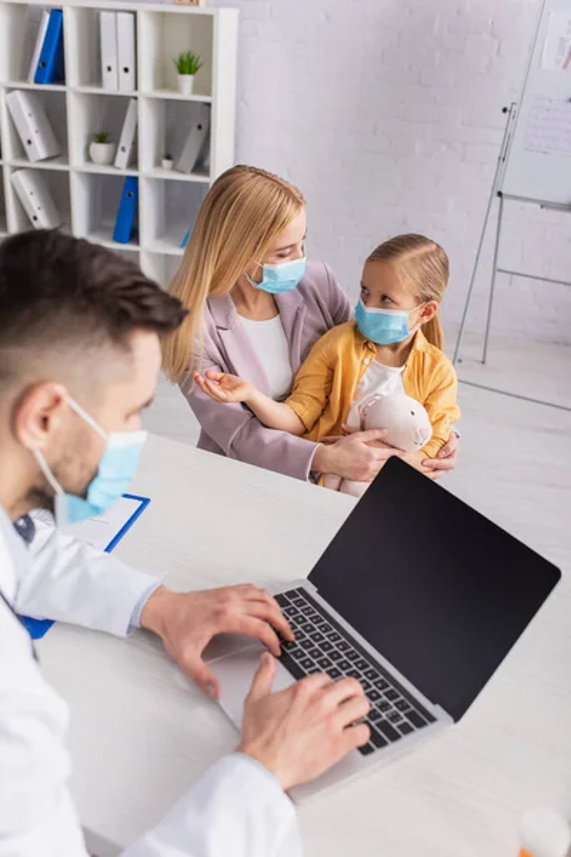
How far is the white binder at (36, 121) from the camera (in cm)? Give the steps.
Opposite edges: (17, 89), (46, 160)
Real span ≈ 36.2 cm
Span in pixels = √((46 - 17)² + (160 - 89)²) = 77 px
Focal length ≈ 780 px
Depth = focal length × real span / span in pixels = 780 × 36.2 / 77 = 366.7 cm
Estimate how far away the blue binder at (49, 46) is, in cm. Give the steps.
Opposite edges: (51, 8), (51, 84)
Real span ≈ 34.2 cm
Span in pixels = 84 - 8 = 76 px
Depth = focal length × real span / span in pixels = 780 × 34.2 / 76 = 351.0 cm
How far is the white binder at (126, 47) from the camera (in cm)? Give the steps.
Opposite edges: (126, 12), (126, 92)
Real span ≈ 35.3 cm
Span in pixels = 92 - 12 = 80 px
Depth = focal length × real span / span in pixels = 780 × 35.3 / 80 = 344.2 cm
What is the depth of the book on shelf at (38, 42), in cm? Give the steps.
Opposite edges: (47, 11), (29, 83)
Real span ≈ 33.1 cm
Span in pixels = √((47 - 29)² + (83 - 11)²) = 74 px
Depth = focal length × real span / span in pixels = 780 × 33.1 / 74 = 348.9 cm
